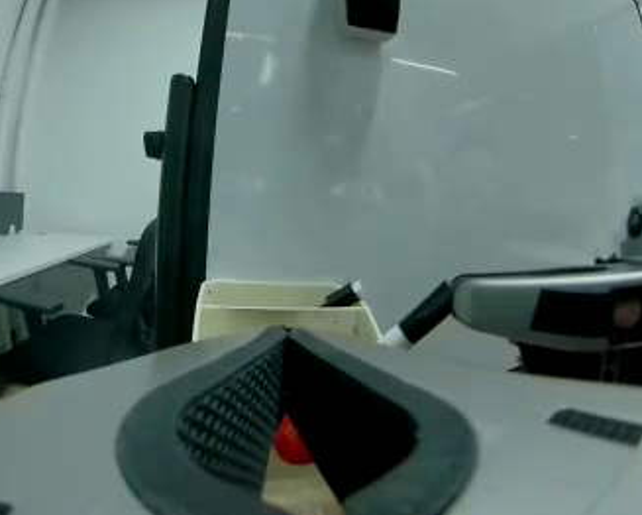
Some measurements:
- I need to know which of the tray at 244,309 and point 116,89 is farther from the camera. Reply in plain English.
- It would be point 116,89.
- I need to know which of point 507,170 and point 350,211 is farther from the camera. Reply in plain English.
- It would be point 507,170.
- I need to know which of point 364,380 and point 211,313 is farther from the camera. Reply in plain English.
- It would be point 211,313.
